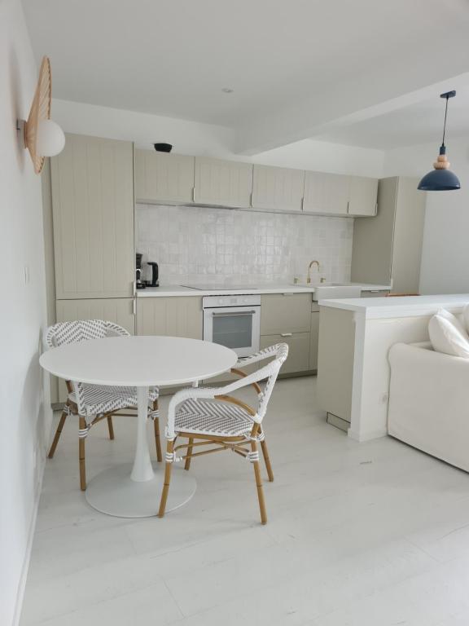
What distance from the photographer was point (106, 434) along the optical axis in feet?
10.1

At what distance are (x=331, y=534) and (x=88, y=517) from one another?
3.82 ft

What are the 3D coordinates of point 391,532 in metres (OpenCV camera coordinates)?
(0.74, 1.03, 2.06)

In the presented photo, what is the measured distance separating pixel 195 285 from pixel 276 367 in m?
2.44

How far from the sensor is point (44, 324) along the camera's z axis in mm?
3045

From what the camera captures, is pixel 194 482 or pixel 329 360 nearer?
pixel 194 482

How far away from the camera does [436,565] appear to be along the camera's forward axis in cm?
184

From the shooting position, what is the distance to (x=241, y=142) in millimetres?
4375

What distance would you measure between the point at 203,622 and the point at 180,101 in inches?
141

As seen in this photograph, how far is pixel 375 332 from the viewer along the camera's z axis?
3012 millimetres

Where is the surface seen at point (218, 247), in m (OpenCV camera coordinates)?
(-0.17, -0.69, 4.58)

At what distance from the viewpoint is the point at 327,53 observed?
266 centimetres

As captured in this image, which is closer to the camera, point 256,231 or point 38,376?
point 38,376

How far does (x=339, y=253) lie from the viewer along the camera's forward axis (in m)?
5.35

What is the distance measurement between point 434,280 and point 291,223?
1.73 metres

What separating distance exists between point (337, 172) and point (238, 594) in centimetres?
462

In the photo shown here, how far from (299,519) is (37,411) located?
1.46 metres

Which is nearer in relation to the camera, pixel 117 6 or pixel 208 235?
pixel 117 6

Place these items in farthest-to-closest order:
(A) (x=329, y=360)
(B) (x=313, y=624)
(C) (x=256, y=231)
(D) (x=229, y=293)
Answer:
1. (C) (x=256, y=231)
2. (D) (x=229, y=293)
3. (A) (x=329, y=360)
4. (B) (x=313, y=624)

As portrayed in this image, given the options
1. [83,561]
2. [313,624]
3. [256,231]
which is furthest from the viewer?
[256,231]

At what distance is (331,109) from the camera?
10.6ft

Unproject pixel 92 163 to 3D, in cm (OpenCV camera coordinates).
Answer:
(-109, -115, 336)

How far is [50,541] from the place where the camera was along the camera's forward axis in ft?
6.33
